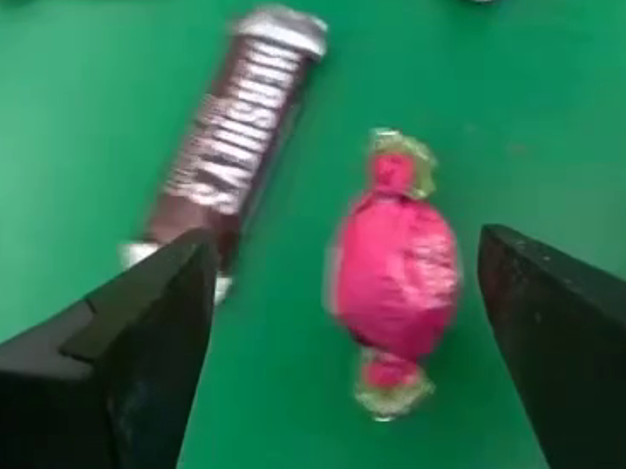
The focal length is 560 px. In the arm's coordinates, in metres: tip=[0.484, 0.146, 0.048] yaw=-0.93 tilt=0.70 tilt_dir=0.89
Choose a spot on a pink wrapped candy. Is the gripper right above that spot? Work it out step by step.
Pink wrapped candy: at (393, 272)
Going straight down, the gripper lands at: (355, 275)
Offset right in the image ≈ 0.009 m
Offset up in the image ≈ 0.001 m
Image right, in the arm's axes = (cos(yaw), sin(yaw)) = (cos(-0.93), sin(-0.93)) = (0.598, -0.802)
Image up, in the arm's axes = (-sin(yaw), cos(yaw)) = (0.802, 0.598)
Move = offset right × image right + offset up × image up = 0.009 × (0.598, -0.802) + 0.001 × (0.802, 0.598) = (0.006, -0.007) m
Target = tip + move = (0.484, 0.146) + (0.006, -0.007) = (0.490, 0.139) m
Distance to move = √(0.006² + (-0.007)²) = 0.009 m
Lined up (within 0.02 m)? 0.009 < 0.02, so yes
